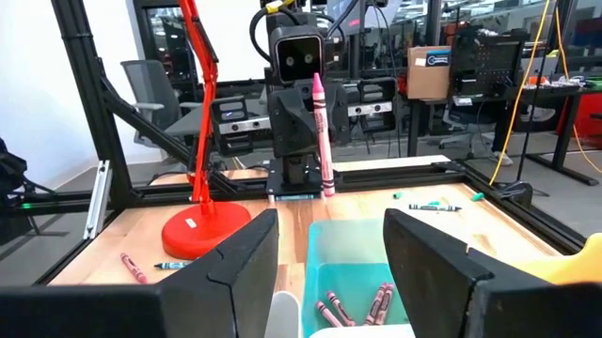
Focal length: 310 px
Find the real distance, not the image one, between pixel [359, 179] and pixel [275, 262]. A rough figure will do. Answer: 593 mm.
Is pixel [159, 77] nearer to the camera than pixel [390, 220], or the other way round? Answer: Pixel [390, 220].
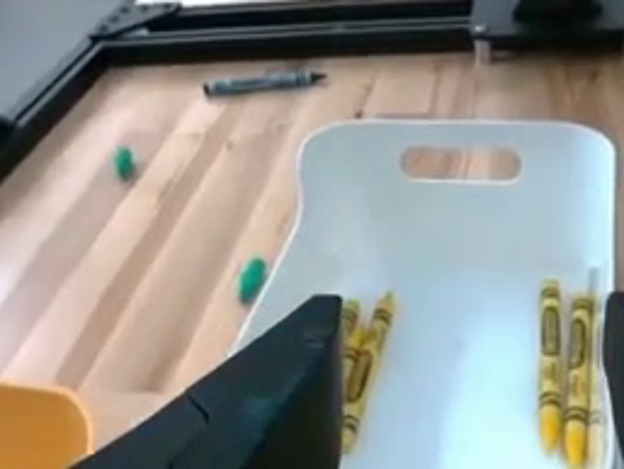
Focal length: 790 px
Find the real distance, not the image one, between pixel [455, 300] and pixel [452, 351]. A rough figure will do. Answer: 32 mm.
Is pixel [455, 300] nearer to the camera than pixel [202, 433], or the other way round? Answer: Pixel [202, 433].
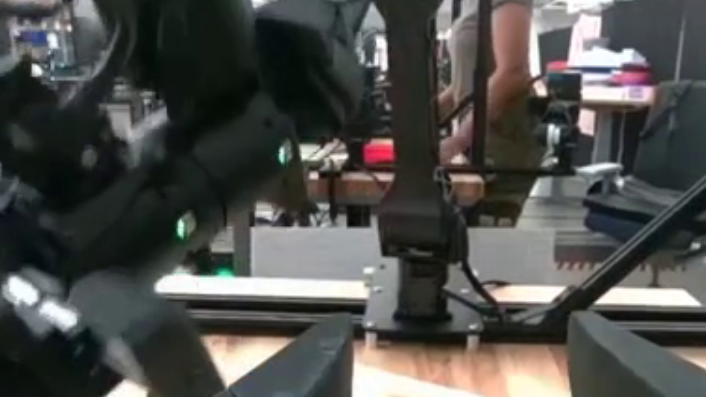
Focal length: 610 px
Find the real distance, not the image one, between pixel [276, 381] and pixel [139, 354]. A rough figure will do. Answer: 112 mm.
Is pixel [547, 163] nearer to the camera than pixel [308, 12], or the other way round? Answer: Pixel [308, 12].
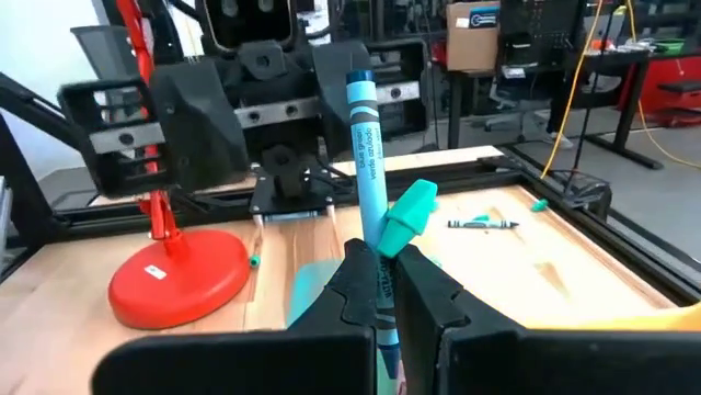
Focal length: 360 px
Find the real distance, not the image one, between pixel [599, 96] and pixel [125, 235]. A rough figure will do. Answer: 3059 mm.
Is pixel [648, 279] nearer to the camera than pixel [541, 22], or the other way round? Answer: Pixel [648, 279].
